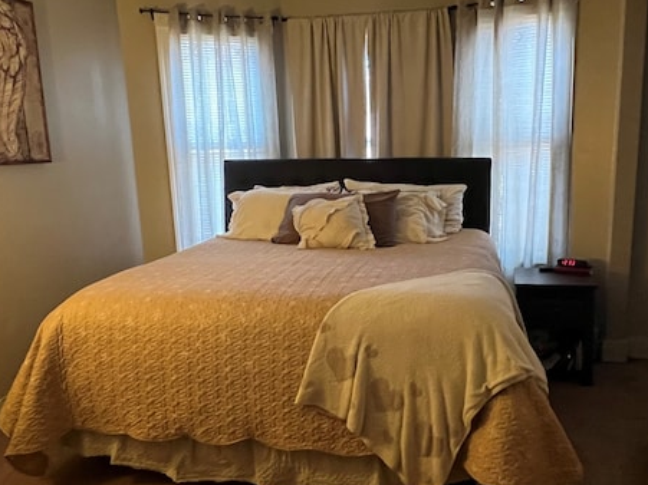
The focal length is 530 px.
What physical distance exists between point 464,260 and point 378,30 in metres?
2.04

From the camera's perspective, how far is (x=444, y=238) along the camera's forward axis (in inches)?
122

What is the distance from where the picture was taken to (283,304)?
1998 millimetres

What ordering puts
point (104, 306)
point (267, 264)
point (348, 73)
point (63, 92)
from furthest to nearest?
point (348, 73) > point (63, 92) > point (267, 264) > point (104, 306)

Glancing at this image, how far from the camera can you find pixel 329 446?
6.38 ft

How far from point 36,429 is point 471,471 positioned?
1635 millimetres

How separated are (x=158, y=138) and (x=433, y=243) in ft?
7.27

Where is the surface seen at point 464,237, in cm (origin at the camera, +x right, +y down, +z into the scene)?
(85, -3, 311)

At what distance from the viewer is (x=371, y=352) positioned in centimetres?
184

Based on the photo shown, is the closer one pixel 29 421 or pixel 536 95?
pixel 29 421

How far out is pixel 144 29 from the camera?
152 inches

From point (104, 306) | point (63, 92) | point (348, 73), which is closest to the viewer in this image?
point (104, 306)

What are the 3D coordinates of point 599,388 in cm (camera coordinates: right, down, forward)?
(156, 83, 285)

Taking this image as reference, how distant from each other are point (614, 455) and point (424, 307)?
1.23 metres

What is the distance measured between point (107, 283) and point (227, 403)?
2.61ft

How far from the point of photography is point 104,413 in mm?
2167

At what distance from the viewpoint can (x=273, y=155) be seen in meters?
4.06

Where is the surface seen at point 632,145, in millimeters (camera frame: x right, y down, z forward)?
(1829, -575, 2970)

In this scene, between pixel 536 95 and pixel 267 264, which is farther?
pixel 536 95

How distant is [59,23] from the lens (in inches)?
128

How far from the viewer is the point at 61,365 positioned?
85.4 inches

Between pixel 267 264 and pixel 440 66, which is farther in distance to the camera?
pixel 440 66

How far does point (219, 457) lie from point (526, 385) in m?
1.24
